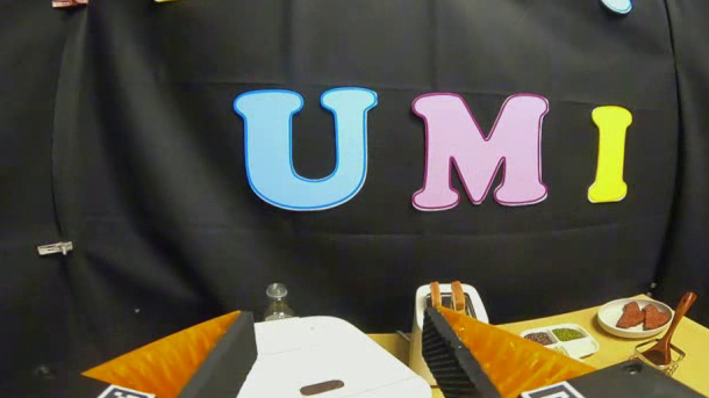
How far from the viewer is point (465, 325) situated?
124mm

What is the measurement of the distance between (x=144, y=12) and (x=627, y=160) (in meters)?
1.386

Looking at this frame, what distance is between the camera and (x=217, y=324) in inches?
5.20

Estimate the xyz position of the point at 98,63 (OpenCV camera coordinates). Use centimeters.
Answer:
(-67.3, -37.9, 74.2)

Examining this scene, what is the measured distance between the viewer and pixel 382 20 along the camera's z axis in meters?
0.786

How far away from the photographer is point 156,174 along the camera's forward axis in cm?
79.8

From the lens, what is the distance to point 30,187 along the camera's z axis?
2.145 ft

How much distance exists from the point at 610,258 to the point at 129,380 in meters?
1.115

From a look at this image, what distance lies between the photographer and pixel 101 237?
0.809 m

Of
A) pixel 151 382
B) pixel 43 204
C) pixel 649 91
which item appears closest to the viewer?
pixel 151 382

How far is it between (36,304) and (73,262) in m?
0.183

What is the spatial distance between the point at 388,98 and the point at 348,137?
0.139 metres

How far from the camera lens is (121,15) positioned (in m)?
0.729

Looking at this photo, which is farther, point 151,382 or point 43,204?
point 43,204

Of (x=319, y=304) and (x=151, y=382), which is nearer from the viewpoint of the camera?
(x=151, y=382)

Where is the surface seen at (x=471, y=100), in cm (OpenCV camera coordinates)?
(27.9, -25.6, 81.9)

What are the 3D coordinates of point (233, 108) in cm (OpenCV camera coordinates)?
(-27.9, -23.1, 79.5)

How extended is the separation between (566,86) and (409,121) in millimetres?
438

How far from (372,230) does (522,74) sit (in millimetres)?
565

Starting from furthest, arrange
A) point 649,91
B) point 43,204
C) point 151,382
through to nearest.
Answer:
point 649,91 → point 43,204 → point 151,382

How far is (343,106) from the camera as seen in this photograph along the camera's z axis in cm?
81.1

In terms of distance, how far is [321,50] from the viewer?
789 mm
